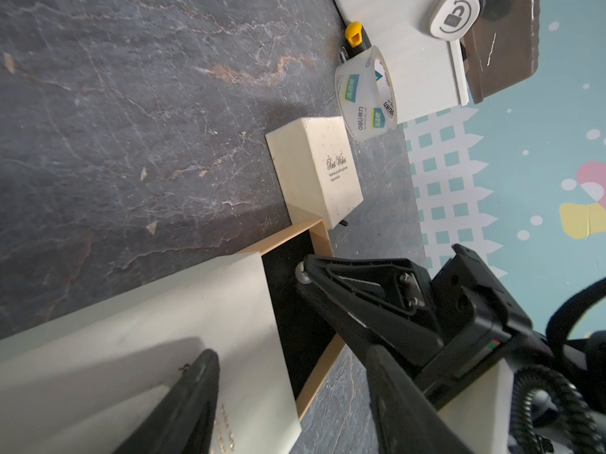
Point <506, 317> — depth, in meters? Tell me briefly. Point <506, 317> has a depth from the camera of 0.127 meters.
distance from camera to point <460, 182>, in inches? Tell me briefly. The estimated depth of point <460, 182> from the camera is 25.3 inches.
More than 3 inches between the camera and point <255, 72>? Yes.
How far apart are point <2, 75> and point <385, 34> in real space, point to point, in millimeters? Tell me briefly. Taking depth into account, point <2, 75> and point <385, 34> are 427 millimeters apart.
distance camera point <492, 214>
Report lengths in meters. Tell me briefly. The depth of point <492, 214> is 0.615 meters.
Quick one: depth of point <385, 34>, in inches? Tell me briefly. Measured from the camera, point <385, 34> is 14.7 inches away.
